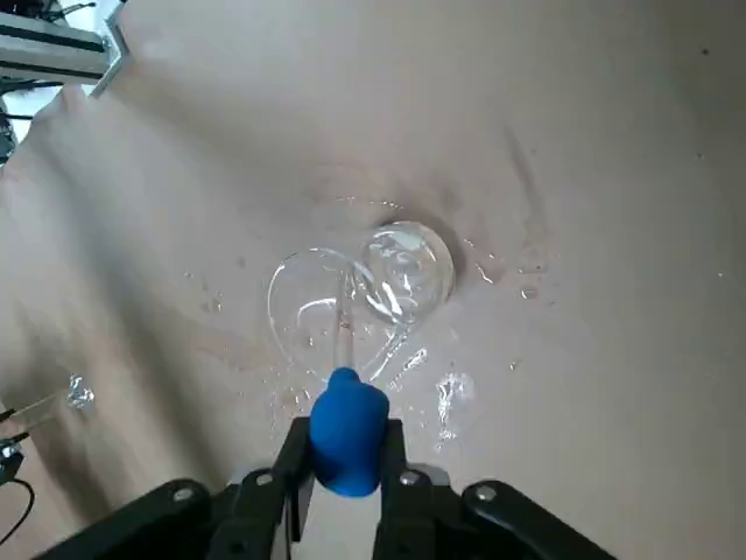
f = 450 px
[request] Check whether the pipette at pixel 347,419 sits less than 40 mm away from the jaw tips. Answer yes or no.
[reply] Yes
